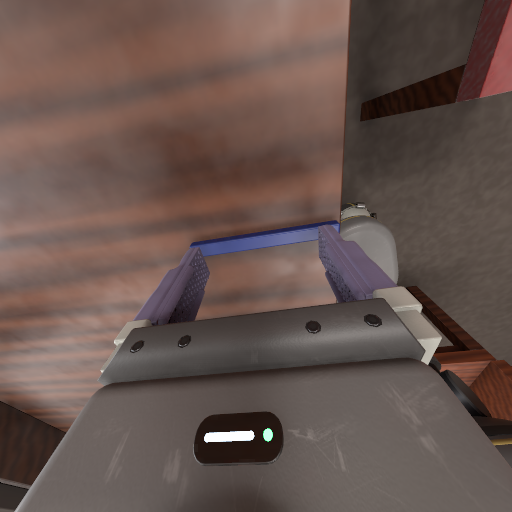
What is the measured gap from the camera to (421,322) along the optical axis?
0.063m

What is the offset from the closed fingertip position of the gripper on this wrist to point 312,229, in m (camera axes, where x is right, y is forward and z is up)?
(0.047, 0.011, 0.020)

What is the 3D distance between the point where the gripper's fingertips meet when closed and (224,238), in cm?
4.2

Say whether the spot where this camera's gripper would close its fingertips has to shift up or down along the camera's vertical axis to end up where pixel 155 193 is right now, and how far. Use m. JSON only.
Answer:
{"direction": "up", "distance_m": 0.050}

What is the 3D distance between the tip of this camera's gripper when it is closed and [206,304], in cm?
11.8

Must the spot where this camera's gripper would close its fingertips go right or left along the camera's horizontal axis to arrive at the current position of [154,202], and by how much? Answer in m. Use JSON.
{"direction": "left", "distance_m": 0.093}

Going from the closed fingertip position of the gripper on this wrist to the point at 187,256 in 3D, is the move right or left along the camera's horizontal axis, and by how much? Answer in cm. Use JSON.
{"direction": "left", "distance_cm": 5.5}

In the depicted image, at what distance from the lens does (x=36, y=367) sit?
0.316 m

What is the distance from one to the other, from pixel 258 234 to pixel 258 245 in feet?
0.034

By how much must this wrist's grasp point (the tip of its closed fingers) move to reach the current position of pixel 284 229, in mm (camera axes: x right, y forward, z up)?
(23, 16, 21)

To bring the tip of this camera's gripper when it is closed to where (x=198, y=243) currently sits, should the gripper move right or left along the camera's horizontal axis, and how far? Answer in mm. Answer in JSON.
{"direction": "left", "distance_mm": 58}

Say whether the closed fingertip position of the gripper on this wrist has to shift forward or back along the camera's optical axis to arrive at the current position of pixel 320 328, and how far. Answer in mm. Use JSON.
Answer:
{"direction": "back", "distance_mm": 96}

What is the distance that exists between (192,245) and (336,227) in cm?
13.3

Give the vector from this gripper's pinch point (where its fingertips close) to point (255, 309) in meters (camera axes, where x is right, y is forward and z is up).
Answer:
(-0.004, 0.079, -0.071)

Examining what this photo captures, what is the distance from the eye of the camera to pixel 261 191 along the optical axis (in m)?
0.157

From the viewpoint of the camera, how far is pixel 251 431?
3.9 centimetres

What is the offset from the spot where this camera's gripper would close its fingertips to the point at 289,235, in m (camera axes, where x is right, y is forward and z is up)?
(0.027, 0.014, 0.015)

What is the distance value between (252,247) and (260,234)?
15 mm

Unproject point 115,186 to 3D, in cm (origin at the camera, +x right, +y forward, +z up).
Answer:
(-11.9, 15.7, 5.9)

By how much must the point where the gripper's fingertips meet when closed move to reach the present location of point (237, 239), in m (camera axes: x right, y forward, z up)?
(-0.020, 0.018, 0.012)
